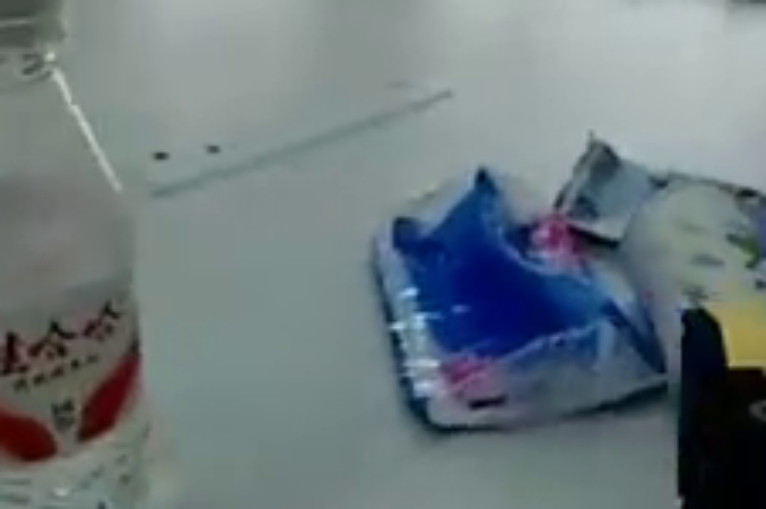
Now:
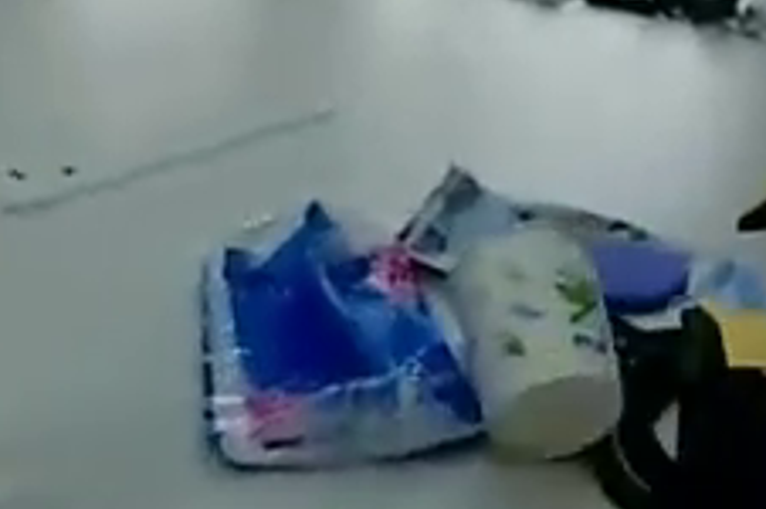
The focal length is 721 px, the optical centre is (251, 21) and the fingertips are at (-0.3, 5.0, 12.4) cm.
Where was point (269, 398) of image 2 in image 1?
[460, 361]
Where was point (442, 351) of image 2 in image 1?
[614, 310]
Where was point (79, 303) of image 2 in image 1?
[251, 279]
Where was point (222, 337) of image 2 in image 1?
[404, 305]
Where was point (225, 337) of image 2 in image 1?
[407, 304]
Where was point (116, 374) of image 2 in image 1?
[303, 345]
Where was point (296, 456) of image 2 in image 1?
[499, 415]
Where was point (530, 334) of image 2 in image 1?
[712, 281]
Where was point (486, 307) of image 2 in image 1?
[664, 260]
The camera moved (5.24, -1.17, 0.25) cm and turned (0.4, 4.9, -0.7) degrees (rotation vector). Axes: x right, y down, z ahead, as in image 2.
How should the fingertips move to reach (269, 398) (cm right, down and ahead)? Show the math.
Same point in image 1: (460, 361)
Lens distortion: too large to triangulate
Depth by eye ≈ 25.5 cm
Right of the camera ≈ 0.7 cm
Down from the camera ≈ 14.8 cm
From the fingertips = (right, down, depth) - fingertips = (0.7, 14.8, 25.5) - (-0.3, 5.0, 12.4) = (1.0, 9.8, 13.1) cm
Would the fingertips close on that exact spot? no
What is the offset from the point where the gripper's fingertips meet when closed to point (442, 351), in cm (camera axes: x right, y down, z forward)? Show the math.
Same point in image 1: (614, 310)
Lens distortion: too large to triangulate
Depth by eye ≈ 28.9 cm
Right of the camera ≈ 8.5 cm
Down from the camera ≈ 14.7 cm
From the fingertips = (right, down, depth) - fingertips = (8.5, 14.7, 28.9) - (-0.3, 5.0, 12.4) = (8.8, 9.7, 16.5) cm
Would the fingertips close on that exact spot? no
